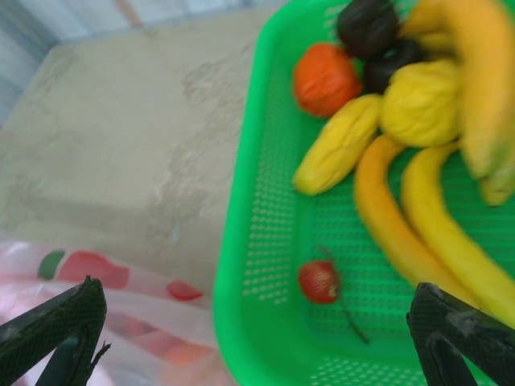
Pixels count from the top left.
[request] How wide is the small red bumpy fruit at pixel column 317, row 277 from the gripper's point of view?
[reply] 1.3 in
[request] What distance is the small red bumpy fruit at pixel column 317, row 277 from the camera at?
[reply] 10.2 in
